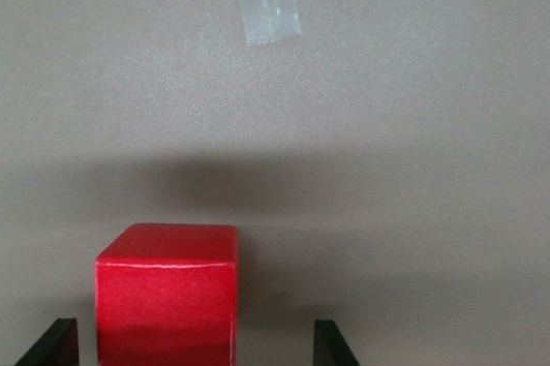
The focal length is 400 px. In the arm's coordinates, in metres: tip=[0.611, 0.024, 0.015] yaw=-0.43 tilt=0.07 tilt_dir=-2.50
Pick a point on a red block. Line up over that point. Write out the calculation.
Red block: pixel (165, 302)
Going straight down, the gripper lands at: (197, 328)
Offset right in the image ≈ -0.006 m
Offset up in the image ≈ 0.026 m
Image right, in the arm's axes = (cos(yaw), sin(yaw)) = (cos(-0.43), sin(-0.43)) = (0.909, -0.417)
Image up, in the arm's axes = (-sin(yaw), cos(yaw)) = (0.417, 0.909)
Move = offset right * image right + offset up * image up = -0.006 * (0.909, -0.417) + 0.026 * (0.417, 0.909) = (0.005, 0.026) m
New position = tip + move = (0.611, 0.024) + (0.005, 0.026) = (0.616, 0.050) m
Length of the move = sqrt(0.005^2 + 0.026^2) = 0.026 m
Lined up to begin with (within 0.02 m)? 0.026 >= 0.02, so no
